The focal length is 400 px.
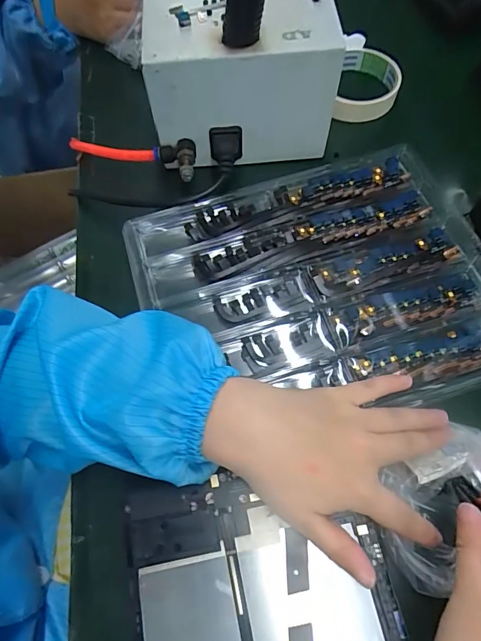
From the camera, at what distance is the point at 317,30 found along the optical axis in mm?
322

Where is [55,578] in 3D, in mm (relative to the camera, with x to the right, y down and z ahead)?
(-174, 243, 354)

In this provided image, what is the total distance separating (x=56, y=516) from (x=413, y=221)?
0.43 m

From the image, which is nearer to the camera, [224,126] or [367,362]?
[367,362]

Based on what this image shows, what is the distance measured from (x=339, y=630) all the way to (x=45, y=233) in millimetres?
724

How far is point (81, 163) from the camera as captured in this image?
41.7 cm

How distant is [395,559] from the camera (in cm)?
24.7

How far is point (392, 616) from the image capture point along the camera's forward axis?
0.22 metres

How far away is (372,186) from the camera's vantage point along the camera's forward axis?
36.7cm

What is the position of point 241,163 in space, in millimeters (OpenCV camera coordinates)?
(0, -154, 401)

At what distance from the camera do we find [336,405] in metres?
0.24

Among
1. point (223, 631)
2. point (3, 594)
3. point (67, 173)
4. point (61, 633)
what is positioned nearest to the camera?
point (223, 631)

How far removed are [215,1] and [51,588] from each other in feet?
1.75

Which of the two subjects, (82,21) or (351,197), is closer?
(351,197)

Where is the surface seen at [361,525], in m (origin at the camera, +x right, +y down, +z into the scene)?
(0.073, 0.126, 0.239)

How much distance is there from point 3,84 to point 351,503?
618 mm

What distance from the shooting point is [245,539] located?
0.24 metres

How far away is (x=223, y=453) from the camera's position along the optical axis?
215 millimetres

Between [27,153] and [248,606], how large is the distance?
31.97 inches

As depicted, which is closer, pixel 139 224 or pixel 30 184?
pixel 139 224

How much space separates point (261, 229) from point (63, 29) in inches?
14.51

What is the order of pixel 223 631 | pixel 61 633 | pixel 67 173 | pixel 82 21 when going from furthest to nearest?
pixel 67 173 > pixel 82 21 > pixel 61 633 > pixel 223 631

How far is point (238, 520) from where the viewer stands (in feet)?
0.79
